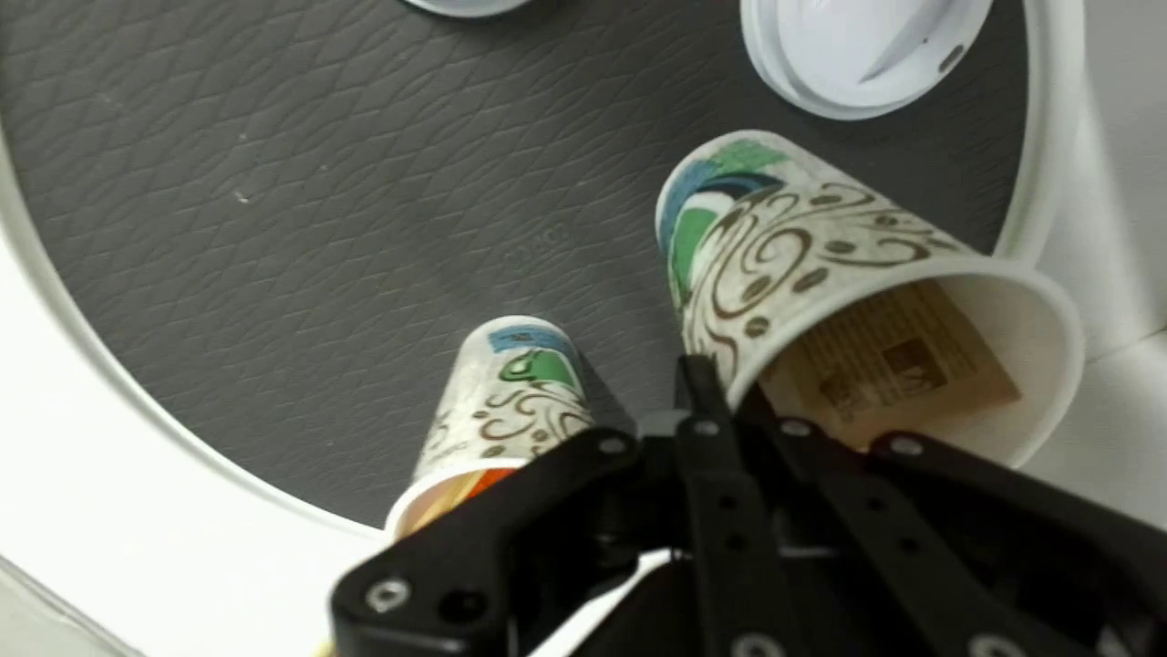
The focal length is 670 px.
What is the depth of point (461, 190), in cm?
28.8
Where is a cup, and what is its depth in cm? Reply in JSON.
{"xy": [788, 243], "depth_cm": 15.5}
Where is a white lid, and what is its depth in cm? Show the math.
Pixel: (852, 56)
Opposite edges: (751, 59), (958, 59)
Size in pixels = 958 − 751 = 207 px
Actual size ≈ 7.6 cm
Distance from the camera = focal length × actual size ÷ size in pixels = 670 × 7.6 ÷ 207 = 24.6 cm
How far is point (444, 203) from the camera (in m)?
0.29
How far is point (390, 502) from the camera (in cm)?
38.3
